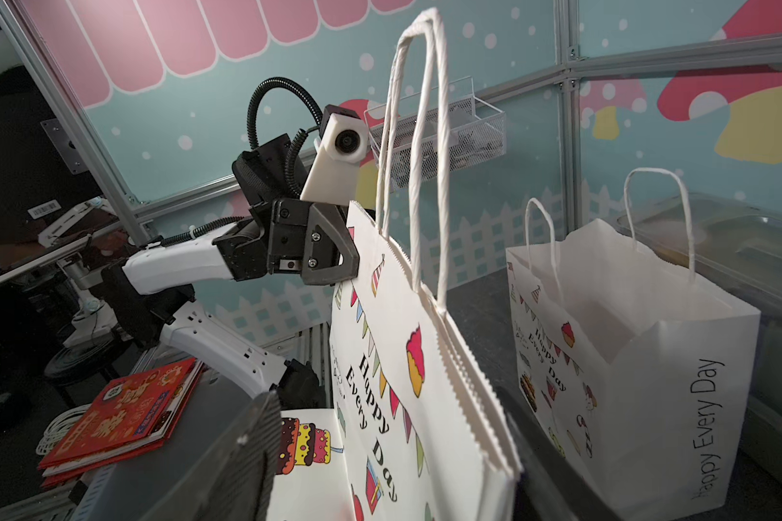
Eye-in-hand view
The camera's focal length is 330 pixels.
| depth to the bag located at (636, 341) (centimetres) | 29.0 |
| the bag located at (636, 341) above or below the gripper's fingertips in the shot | above |
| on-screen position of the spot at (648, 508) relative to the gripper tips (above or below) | below |
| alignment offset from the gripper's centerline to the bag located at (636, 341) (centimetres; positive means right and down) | [22.7, 12.1] |
